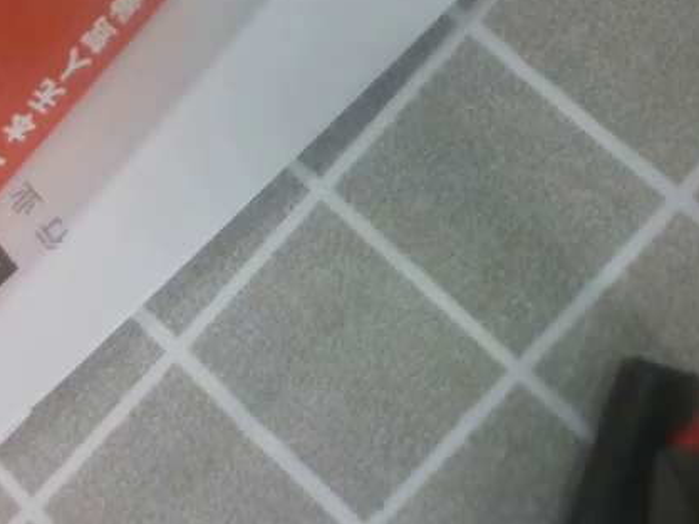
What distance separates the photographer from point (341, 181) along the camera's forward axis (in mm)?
182

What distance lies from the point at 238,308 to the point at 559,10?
0.077m

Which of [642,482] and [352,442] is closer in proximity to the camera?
[642,482]

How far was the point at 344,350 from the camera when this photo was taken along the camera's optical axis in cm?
17.7

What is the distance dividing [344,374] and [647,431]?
0.053 meters

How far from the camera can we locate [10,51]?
0.184 m

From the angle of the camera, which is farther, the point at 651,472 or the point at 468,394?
the point at 468,394

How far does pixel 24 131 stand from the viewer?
18.8cm

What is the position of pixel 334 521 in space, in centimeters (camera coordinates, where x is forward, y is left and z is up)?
(17.4, 0.3, -4.5)

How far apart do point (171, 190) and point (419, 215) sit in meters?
0.046

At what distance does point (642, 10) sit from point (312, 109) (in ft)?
0.194

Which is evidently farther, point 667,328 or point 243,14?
point 243,14

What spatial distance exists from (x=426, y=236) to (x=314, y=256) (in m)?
0.020

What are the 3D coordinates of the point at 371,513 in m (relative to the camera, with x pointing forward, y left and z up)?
(0.172, -0.004, -0.043)

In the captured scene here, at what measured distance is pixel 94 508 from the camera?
0.602ft

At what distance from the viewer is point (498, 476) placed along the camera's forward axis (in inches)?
6.64

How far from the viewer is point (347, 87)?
0.600ft

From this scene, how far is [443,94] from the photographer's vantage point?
0.180 m

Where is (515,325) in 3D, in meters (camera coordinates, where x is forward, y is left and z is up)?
(0.172, -0.028, -0.011)

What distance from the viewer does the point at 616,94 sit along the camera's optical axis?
173mm

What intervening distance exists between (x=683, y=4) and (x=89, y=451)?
130mm
